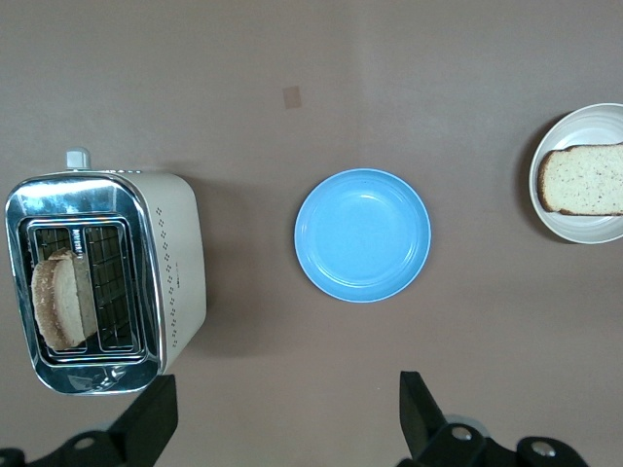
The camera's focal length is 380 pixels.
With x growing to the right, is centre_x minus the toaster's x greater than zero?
Yes.
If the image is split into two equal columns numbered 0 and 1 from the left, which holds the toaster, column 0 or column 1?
Column 0.
